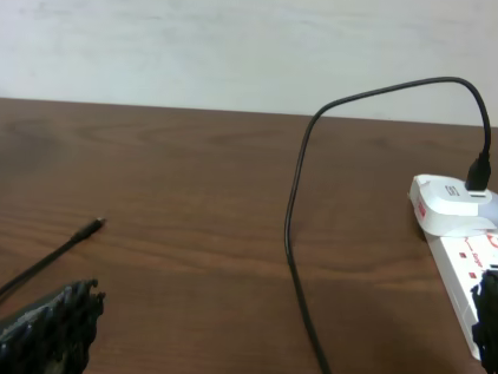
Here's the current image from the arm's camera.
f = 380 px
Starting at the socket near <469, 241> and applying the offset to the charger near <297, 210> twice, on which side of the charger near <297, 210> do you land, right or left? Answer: left
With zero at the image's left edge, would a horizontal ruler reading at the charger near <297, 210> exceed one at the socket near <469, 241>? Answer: no
